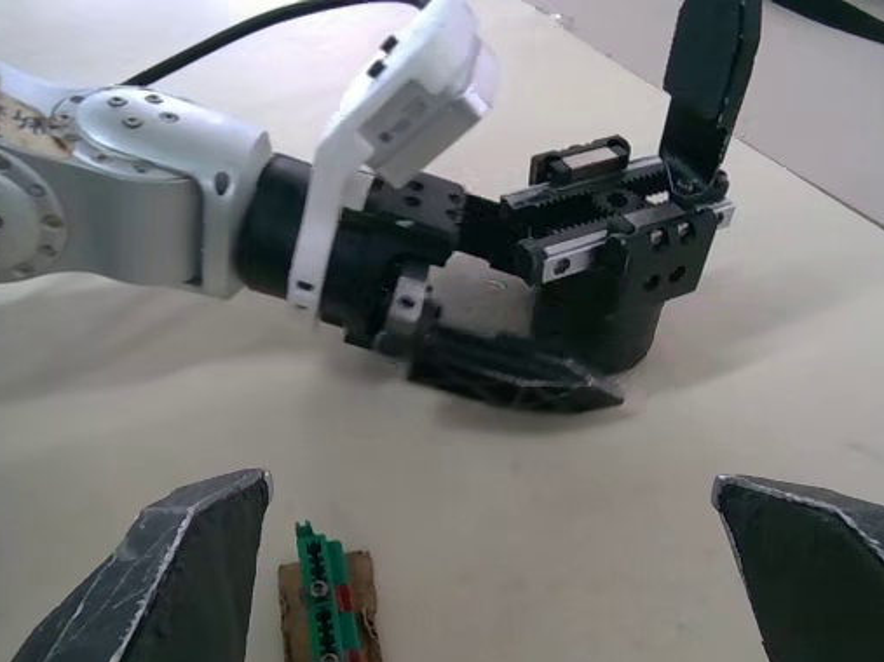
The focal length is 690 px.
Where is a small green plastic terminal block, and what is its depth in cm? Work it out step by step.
Pixel: (333, 628)
Edges: (308, 613), (353, 608)
Apparent size = √((353 - 308)² + (613 - 608)²) = 45 px
True size ≈ 1.2 cm
Distance = focal length × true size / apparent size = 690 × 1.2 / 45 = 18.4 cm
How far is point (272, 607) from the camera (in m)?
0.198
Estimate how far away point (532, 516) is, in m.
0.216
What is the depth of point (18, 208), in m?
0.207
